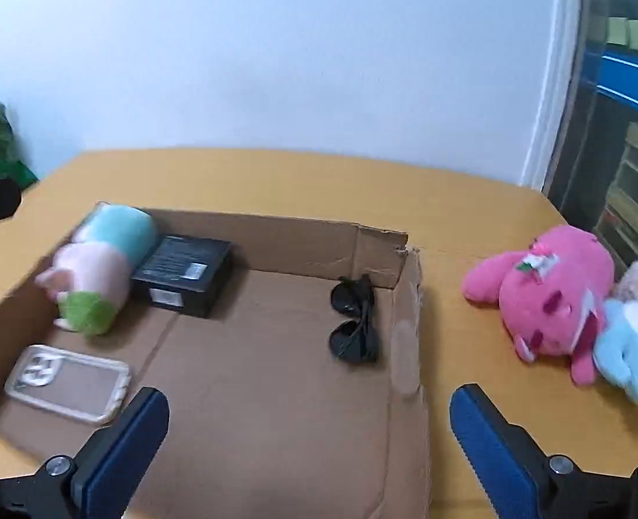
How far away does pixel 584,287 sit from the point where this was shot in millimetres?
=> 348 mm
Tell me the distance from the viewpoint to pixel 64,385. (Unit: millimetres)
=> 305 mm
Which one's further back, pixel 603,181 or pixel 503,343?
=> Pixel 603,181
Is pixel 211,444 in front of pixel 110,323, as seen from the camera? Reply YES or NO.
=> YES
